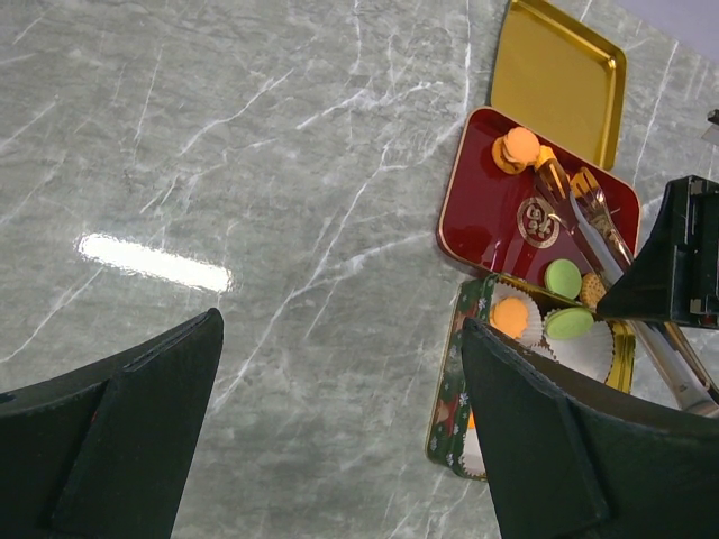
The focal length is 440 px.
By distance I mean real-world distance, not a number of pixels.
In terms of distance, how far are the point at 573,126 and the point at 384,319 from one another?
0.332 m

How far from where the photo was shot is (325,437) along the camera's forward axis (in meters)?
0.358

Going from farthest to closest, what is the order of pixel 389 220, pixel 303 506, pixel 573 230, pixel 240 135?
1. pixel 573 230
2. pixel 389 220
3. pixel 240 135
4. pixel 303 506

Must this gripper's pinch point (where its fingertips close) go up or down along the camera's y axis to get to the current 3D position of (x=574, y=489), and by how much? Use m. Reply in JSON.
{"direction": "down", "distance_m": 0.018}

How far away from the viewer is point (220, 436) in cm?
33.2

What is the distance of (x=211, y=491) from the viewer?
324 mm

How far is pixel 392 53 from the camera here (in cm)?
43.8

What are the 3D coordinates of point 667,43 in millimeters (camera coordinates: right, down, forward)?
(424, -314, 595)

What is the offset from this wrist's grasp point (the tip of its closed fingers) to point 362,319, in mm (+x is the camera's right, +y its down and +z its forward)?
(10, 23, 235)

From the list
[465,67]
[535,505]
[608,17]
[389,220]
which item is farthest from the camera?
[608,17]

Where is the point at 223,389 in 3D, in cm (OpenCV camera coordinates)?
(-10.4, 9.0, 33.7)

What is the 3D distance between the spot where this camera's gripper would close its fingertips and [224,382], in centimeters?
22.3

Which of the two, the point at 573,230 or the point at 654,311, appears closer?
the point at 654,311

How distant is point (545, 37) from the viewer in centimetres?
51.4

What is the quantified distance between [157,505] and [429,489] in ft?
1.073

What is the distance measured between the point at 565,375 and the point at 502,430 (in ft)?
0.076

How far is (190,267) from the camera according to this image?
0.343 m

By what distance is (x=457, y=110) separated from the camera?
454 millimetres

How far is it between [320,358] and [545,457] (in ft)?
0.966

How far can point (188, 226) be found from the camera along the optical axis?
34.7cm

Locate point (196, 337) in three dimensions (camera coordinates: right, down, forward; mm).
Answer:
(-47, 19, 126)

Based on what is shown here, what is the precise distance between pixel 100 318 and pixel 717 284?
1.372 ft

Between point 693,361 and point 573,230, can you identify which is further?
point 573,230

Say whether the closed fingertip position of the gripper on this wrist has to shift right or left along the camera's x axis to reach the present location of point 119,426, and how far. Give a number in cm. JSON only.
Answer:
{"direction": "left", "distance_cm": 4.2}

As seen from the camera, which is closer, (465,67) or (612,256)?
(612,256)

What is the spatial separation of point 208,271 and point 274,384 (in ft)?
0.342

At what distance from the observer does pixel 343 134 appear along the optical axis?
0.406 metres
